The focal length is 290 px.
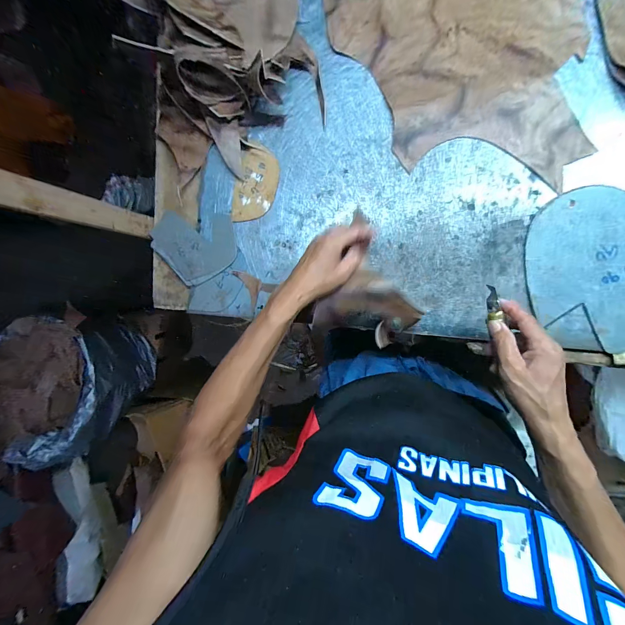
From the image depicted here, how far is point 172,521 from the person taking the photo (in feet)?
0.769

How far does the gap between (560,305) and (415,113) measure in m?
0.352

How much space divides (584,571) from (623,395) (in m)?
1.042

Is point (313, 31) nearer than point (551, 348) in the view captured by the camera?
No

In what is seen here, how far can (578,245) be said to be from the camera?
16.30 inches

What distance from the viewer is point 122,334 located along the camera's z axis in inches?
41.54

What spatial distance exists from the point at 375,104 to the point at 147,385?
1213mm

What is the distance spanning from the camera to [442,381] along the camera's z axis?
1.632 ft

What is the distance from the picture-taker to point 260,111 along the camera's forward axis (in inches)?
18.24

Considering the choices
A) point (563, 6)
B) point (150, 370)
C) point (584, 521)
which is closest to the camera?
point (584, 521)

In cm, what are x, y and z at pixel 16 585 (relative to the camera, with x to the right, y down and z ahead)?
(-104.9, 96.7, 103.3)

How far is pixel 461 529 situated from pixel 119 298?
3.830 ft

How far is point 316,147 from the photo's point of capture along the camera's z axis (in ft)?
1.533

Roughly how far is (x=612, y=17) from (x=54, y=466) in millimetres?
1751

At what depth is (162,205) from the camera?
1.649 ft

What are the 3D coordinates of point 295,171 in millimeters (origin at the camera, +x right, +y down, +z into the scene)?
(-28, -230, 476)

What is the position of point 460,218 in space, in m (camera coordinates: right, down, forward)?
(0.224, -0.141, 0.440)

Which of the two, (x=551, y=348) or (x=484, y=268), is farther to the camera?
(x=484, y=268)

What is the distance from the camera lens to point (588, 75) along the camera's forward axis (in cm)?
40.3

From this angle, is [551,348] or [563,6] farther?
[563,6]

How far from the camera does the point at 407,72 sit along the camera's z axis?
438 mm

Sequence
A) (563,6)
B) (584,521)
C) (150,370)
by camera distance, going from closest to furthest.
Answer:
1. (584,521)
2. (563,6)
3. (150,370)

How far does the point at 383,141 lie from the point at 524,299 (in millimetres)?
318
